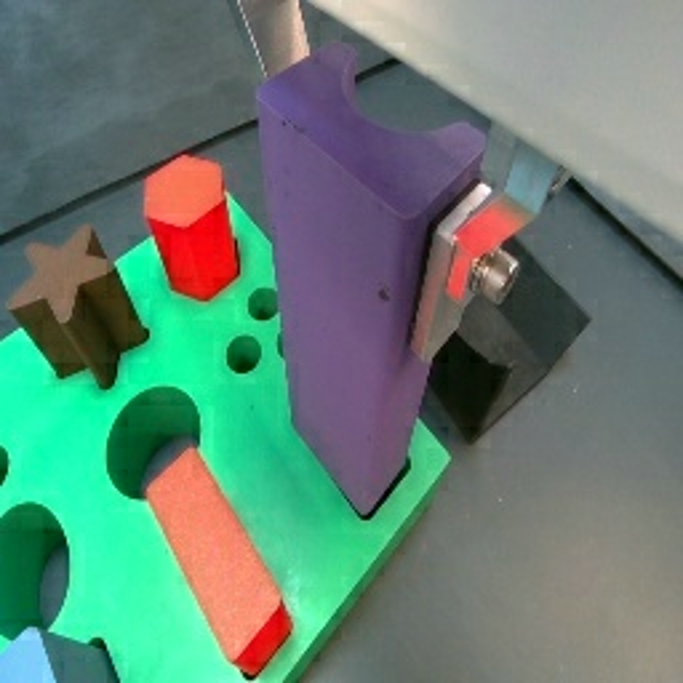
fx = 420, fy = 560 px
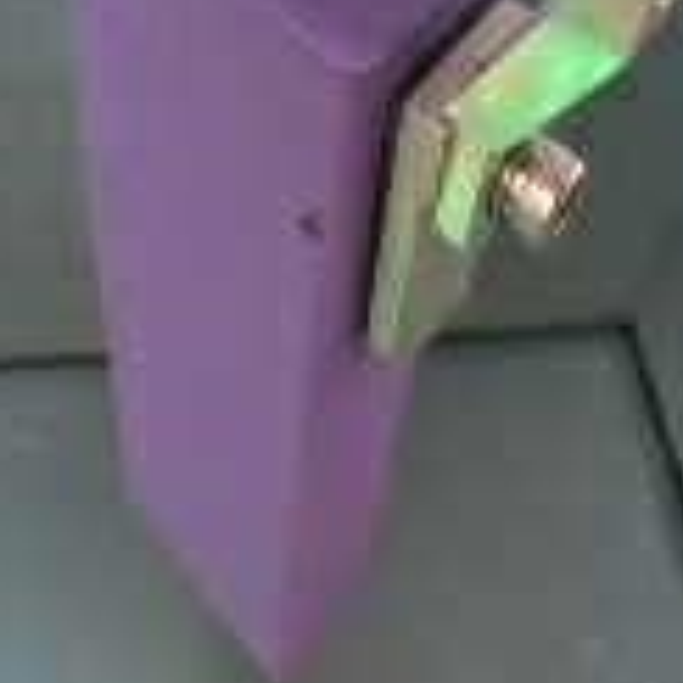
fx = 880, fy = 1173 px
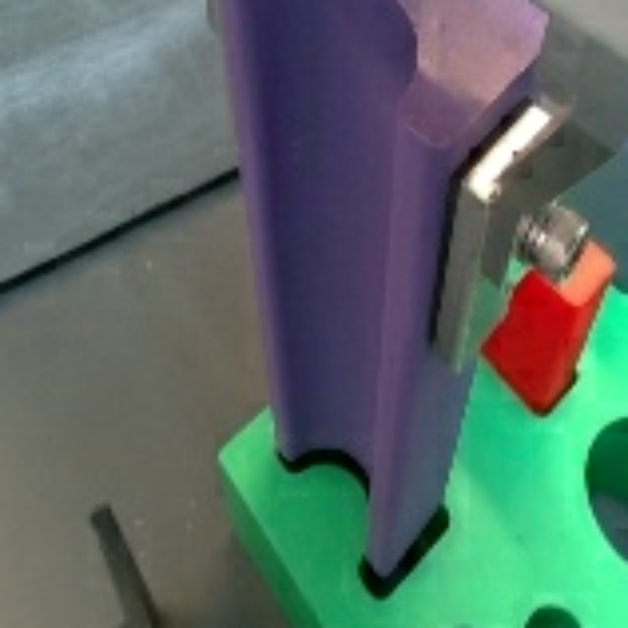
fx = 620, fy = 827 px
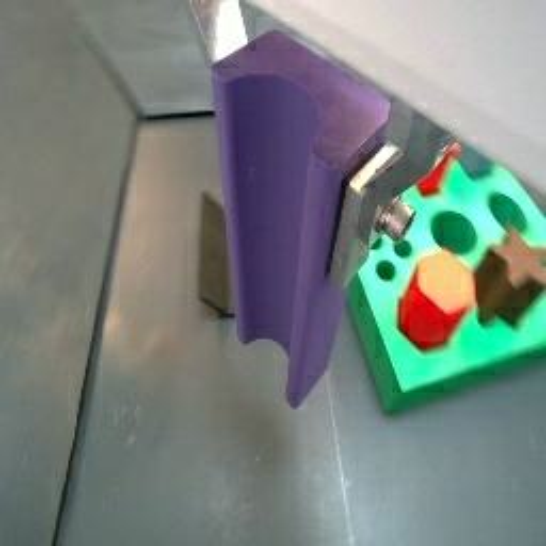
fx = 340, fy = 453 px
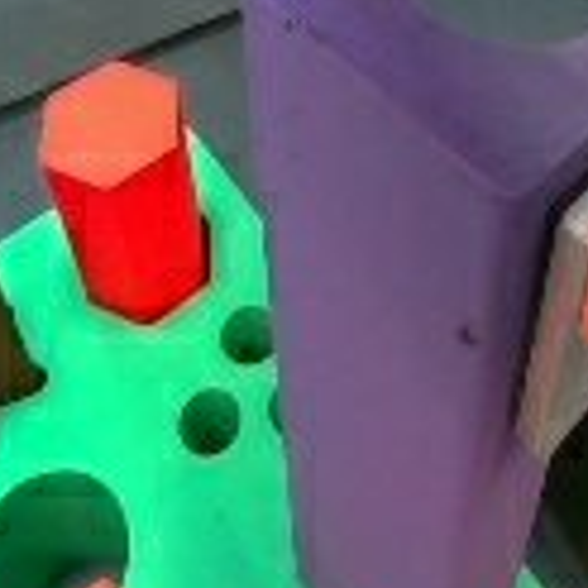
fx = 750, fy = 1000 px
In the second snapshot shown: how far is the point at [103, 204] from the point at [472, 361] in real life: Around 26.9 centimeters.
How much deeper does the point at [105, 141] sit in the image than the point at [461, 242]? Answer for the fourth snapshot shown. It's 8.2 centimeters farther away.
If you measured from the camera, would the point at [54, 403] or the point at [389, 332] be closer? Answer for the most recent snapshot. The point at [389, 332] sits closer.
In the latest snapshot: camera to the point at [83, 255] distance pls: The camera is 28.1 centimeters from the point at [83, 255].
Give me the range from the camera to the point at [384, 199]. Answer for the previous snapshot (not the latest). Depth: 11.0 centimeters.
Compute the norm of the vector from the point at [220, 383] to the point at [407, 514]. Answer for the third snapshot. That's roughly 14.7 centimeters.
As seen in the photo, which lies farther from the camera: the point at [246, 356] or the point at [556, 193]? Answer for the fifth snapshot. The point at [246, 356] is farther.
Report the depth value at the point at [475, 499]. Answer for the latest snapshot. Estimated at 14.2 centimeters.
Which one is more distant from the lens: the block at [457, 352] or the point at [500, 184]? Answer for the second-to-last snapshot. The point at [500, 184], I'd say.
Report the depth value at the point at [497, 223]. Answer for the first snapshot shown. It's about 10.0 centimeters away.
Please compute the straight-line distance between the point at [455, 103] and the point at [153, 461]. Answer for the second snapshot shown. 12.3 centimeters
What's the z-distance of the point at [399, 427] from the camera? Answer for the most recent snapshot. I'd estimate 14.6 centimeters.
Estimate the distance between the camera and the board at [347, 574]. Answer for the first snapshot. I'd estimate 20.4 centimeters.
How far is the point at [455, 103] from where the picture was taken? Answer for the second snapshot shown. Roughly 10.9 centimeters.
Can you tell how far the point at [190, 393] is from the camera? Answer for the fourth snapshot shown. Roughly 33.9 centimeters from the viewpoint.
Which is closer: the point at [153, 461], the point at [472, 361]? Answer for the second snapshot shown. Pretty sure it's the point at [153, 461].
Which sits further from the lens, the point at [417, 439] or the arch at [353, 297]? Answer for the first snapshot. Farther: the point at [417, 439]
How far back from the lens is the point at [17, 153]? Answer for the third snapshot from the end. Depth: 34.5 centimeters.
